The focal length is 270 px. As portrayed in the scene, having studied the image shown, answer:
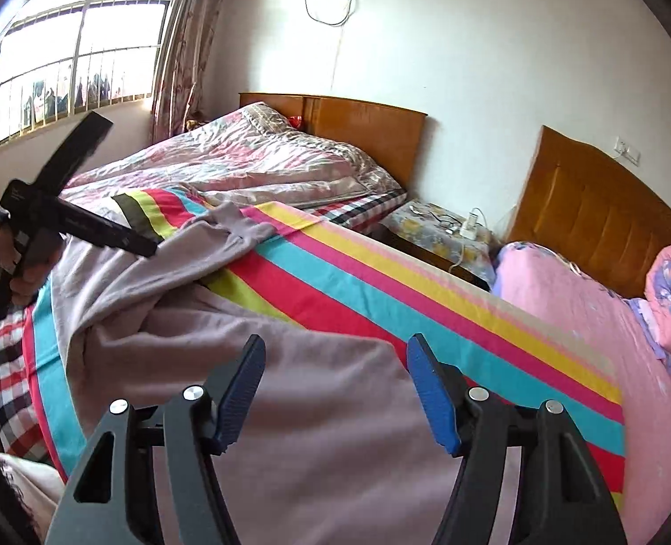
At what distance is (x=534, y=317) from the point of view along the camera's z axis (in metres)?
0.374

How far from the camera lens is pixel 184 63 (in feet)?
4.657

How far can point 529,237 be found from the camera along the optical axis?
1.070 m

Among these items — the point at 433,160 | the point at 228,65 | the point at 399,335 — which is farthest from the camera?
the point at 228,65

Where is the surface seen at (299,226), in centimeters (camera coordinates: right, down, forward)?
(-6.8, -8.7, 50.6)

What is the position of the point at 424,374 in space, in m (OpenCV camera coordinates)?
(0.034, 0.040, 0.097)

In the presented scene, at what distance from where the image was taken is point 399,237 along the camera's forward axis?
1.195 metres

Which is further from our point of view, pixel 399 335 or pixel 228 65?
pixel 228 65

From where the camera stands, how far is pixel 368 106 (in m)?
1.361

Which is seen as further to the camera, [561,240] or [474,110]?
[474,110]

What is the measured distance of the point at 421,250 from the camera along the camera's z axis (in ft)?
3.917

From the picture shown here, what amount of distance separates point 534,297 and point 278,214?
0.735 m

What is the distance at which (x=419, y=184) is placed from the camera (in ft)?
4.802

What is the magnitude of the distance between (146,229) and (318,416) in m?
0.434

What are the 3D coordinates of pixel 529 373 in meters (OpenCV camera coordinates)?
(0.256, 0.134, 0.276)

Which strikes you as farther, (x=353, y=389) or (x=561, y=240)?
(x=561, y=240)

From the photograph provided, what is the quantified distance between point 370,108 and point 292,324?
4.869ft

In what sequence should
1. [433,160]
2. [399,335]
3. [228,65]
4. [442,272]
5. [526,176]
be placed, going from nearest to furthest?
[399,335] < [442,272] < [526,176] < [433,160] < [228,65]

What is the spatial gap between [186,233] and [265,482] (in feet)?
1.202

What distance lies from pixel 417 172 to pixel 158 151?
5.025ft

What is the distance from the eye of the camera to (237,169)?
1241 mm

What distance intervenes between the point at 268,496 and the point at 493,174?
5.019ft

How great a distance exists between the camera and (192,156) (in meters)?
1.337
